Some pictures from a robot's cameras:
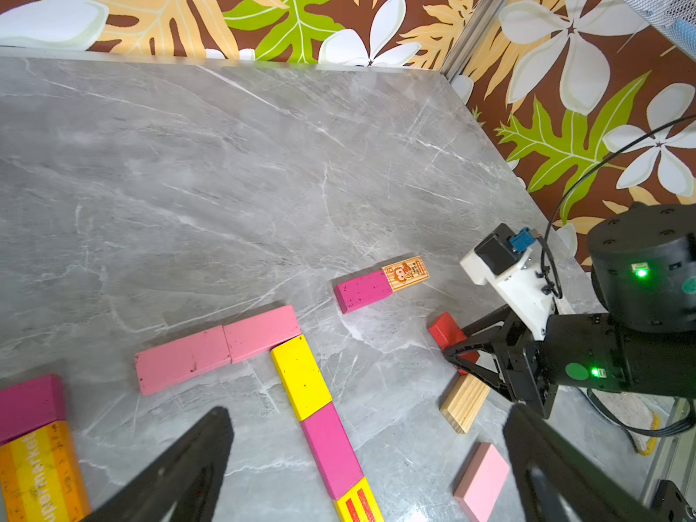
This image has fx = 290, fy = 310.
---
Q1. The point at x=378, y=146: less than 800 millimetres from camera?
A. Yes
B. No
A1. A.

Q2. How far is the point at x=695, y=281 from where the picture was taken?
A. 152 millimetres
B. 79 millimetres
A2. A.

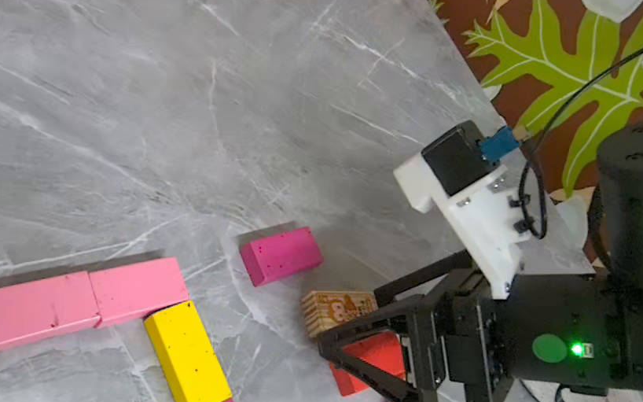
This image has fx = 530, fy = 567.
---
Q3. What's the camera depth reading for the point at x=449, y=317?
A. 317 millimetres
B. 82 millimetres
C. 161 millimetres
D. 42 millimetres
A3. A.

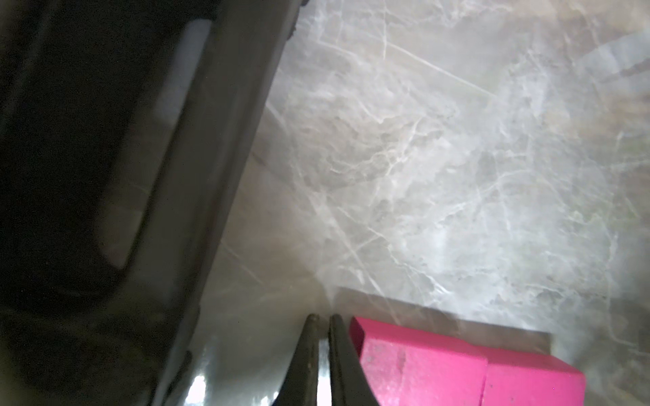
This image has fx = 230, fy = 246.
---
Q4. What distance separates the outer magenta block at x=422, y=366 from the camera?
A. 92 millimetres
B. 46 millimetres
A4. A.

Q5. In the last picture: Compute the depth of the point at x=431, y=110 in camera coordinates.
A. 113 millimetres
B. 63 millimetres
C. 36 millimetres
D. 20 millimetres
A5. A.

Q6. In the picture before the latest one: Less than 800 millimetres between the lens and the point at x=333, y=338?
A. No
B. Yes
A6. B.

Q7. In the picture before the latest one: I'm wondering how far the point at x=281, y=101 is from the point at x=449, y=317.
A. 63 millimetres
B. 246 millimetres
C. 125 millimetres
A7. B.

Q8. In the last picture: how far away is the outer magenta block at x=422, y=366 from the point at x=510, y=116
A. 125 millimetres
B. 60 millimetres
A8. A.

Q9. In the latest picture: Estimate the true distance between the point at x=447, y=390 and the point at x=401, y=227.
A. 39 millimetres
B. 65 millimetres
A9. B.

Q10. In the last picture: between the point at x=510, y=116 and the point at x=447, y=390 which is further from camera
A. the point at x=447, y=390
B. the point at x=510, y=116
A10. B.

